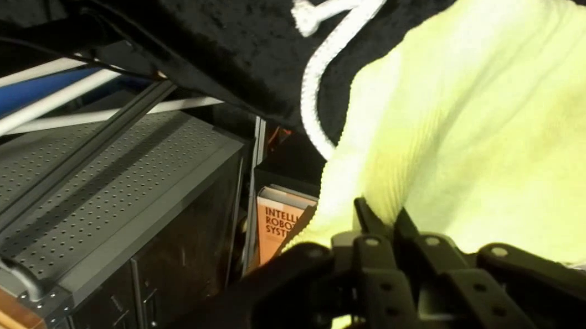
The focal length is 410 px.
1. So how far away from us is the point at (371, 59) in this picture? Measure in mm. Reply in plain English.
The distance between the camera and the point at (371, 59) comes out to 298 millimeters.
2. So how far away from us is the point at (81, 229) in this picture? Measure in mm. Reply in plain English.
The distance between the camera and the point at (81, 229) comes out to 976 millimeters.
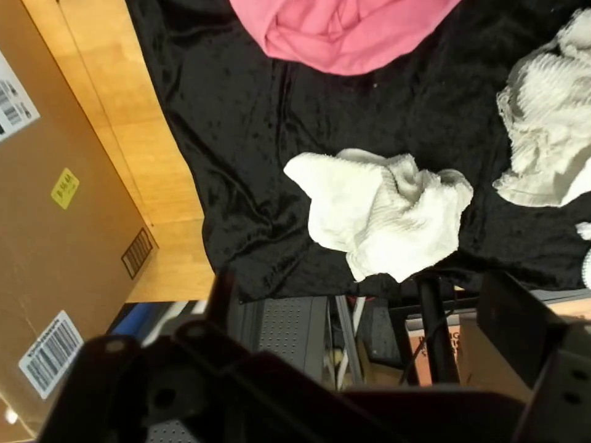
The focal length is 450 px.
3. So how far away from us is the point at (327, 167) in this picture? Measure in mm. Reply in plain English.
The distance between the camera and the point at (327, 167) comes out to 543 millimeters.
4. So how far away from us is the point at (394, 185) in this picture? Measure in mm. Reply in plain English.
The distance between the camera and the point at (394, 185) comes out to 512 millimeters.
